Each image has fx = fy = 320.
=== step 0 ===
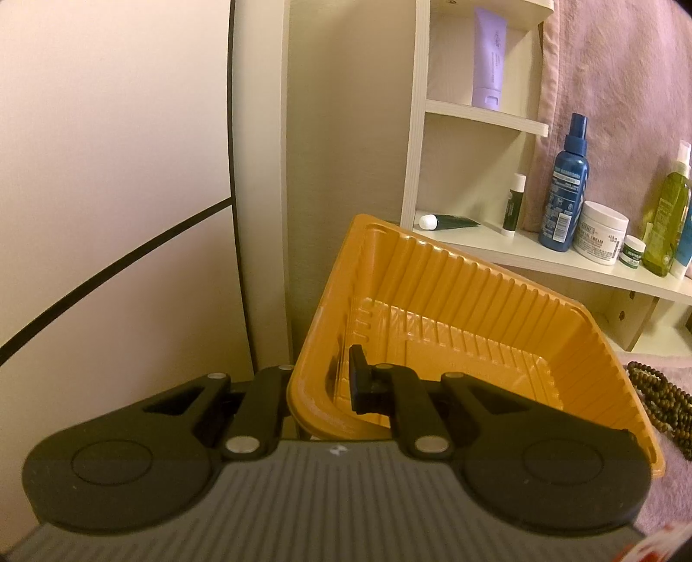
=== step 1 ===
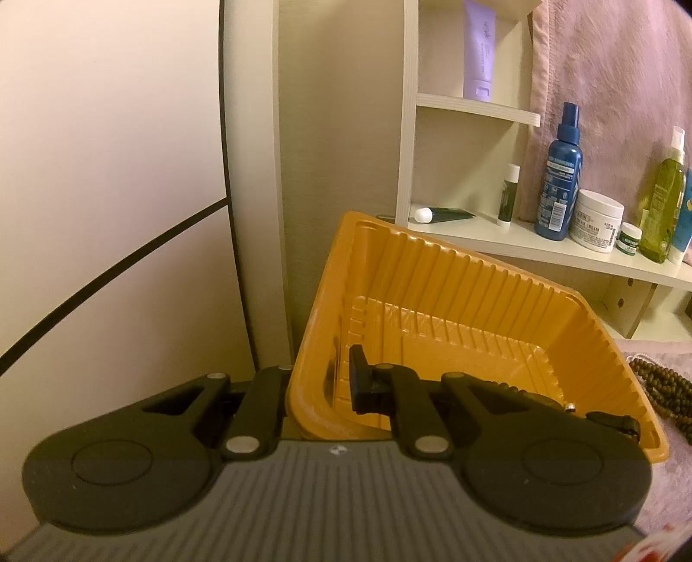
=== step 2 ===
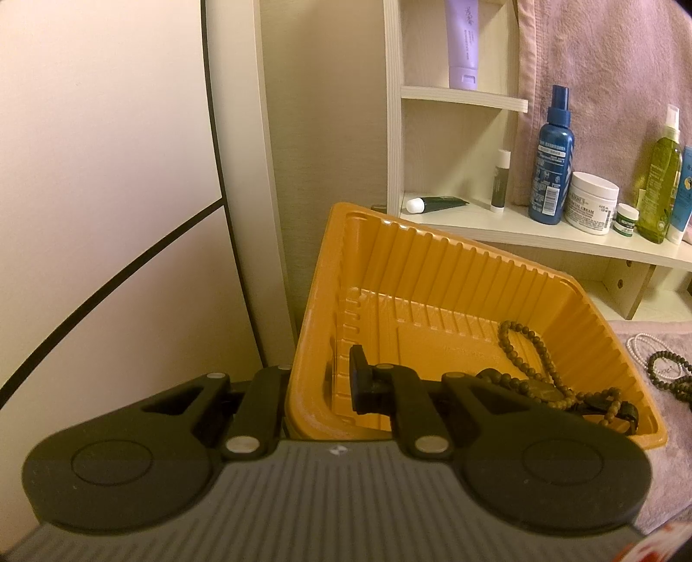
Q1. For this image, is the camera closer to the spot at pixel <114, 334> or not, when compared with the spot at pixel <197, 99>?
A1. yes

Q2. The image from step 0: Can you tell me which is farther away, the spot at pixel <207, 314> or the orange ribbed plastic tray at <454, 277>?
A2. the spot at pixel <207, 314>

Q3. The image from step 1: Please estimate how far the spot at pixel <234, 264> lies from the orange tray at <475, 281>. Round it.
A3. approx. 30 cm

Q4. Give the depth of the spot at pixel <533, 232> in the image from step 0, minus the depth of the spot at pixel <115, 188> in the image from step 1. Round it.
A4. 13 cm

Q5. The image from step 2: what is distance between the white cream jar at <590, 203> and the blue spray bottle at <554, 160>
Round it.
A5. approx. 7 cm

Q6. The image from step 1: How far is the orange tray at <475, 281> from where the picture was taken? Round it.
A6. approx. 27 cm

